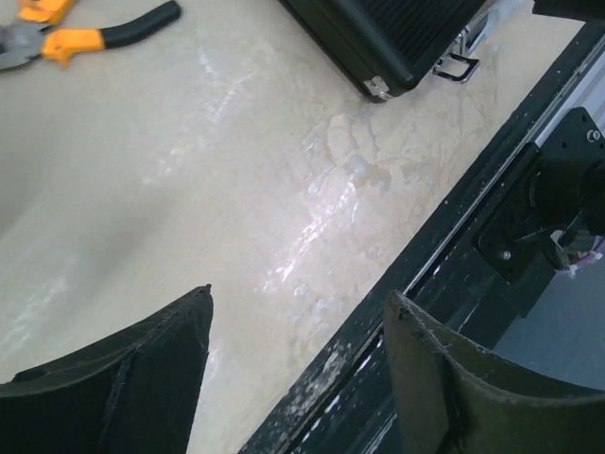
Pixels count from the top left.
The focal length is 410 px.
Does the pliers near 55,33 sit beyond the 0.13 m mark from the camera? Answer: Yes.
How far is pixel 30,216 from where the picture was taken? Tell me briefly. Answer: Approximately 0.284 m.
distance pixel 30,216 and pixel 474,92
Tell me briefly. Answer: They're about 0.391 m apart.
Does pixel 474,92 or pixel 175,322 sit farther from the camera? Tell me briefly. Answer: That's pixel 474,92.
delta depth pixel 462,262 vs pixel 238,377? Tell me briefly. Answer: It's 0.058 m farther away.
